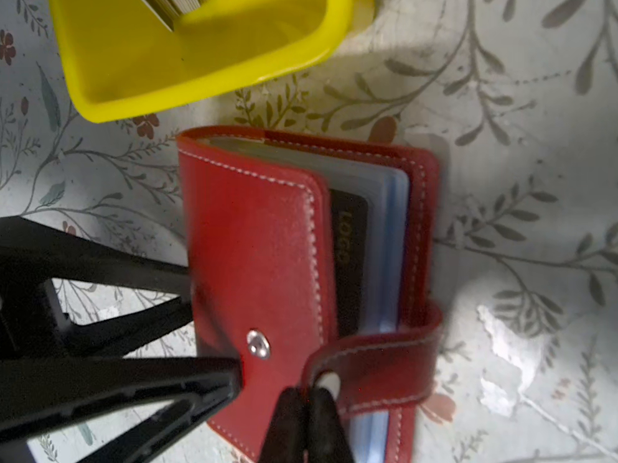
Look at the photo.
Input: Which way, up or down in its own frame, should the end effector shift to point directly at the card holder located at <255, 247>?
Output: The gripper should go up.
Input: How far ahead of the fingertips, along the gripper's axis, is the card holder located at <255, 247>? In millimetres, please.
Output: The card holder located at <255, 247>: 29 millimetres.
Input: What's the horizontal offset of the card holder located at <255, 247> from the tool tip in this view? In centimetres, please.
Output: 1.3 centimetres left.
